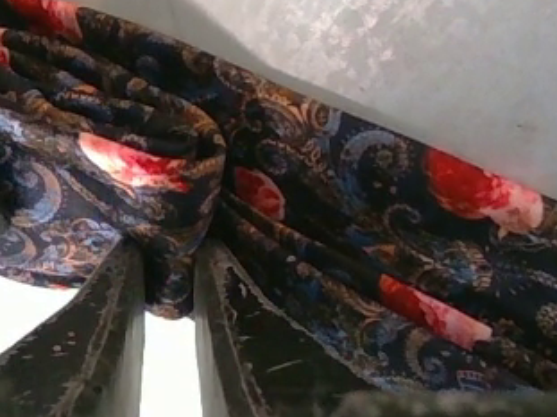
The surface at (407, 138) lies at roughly 11.7 cm from the camera.
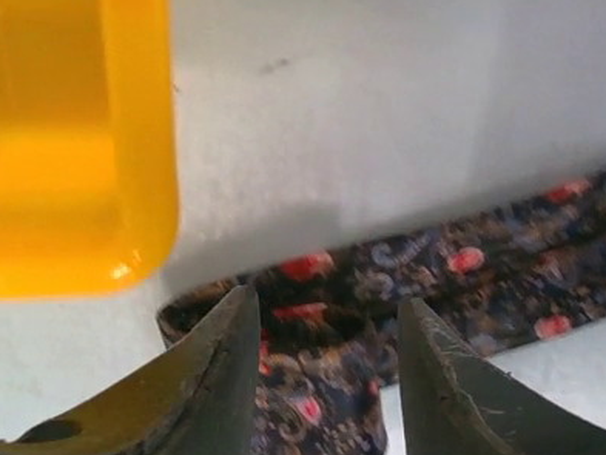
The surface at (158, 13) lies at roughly 12.0 cm from the camera.
